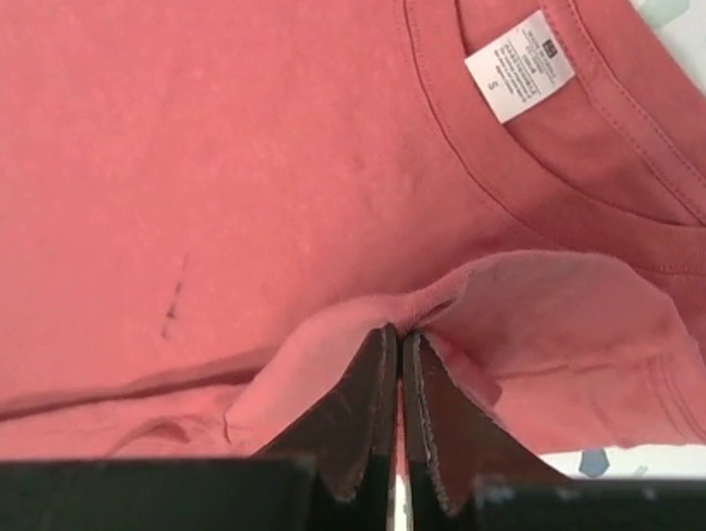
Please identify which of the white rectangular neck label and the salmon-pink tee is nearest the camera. Checking the white rectangular neck label against the salmon-pink tee, the one with less depth is the white rectangular neck label.
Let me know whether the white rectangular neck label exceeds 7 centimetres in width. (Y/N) N
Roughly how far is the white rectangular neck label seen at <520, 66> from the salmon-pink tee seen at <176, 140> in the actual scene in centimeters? Going straight from the white rectangular neck label seen at <520, 66> to the salmon-pink tee seen at <176, 140> covers 15.8 centimetres.
